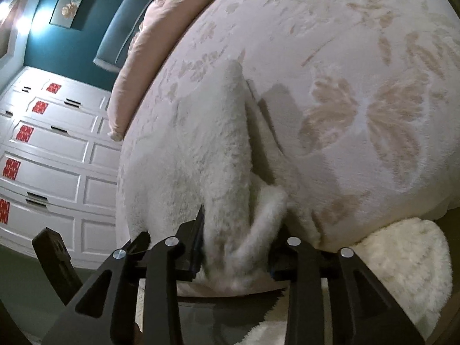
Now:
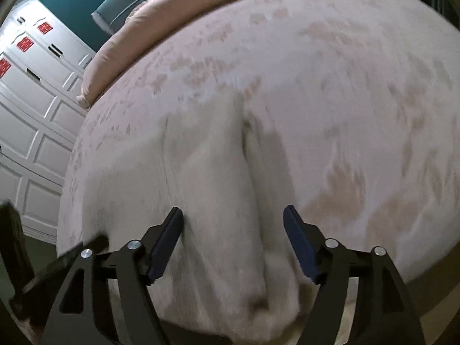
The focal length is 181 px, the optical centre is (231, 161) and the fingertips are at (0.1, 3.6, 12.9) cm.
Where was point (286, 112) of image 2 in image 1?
[267, 63]
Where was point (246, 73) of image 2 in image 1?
[233, 51]
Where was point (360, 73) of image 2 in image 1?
[321, 6]
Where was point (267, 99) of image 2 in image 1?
[252, 61]
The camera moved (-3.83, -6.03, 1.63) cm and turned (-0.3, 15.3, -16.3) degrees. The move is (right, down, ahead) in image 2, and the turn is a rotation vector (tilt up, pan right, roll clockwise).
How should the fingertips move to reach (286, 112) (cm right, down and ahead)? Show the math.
Match in image 1: (267, 63)
Lens distortion: too large to triangulate
Depth ≈ 20.1 cm
Right of the camera ≈ 6.4 cm
Down from the camera ≈ -5.8 cm
Offset = (right, down, depth) - fingertips = (6.4, -5.8, 20.1) - (0.1, 3.6, 12.9) = (6.3, -9.4, 7.2) cm
If I closed now, would that point be between the fingertips? no
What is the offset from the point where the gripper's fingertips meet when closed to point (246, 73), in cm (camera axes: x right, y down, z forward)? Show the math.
Match in image 1: (233, 51)
Lens distortion: too large to triangulate
Depth ≈ 26.3 cm
Right of the camera ≈ 2.4 cm
Down from the camera ≈ -14.1 cm
Offset = (right, down, depth) - fingertips = (2.4, -14.1, 26.3) - (0.1, 3.6, 12.9) = (2.3, -17.7, 13.4) cm
If I closed now, would that point be between the fingertips? no
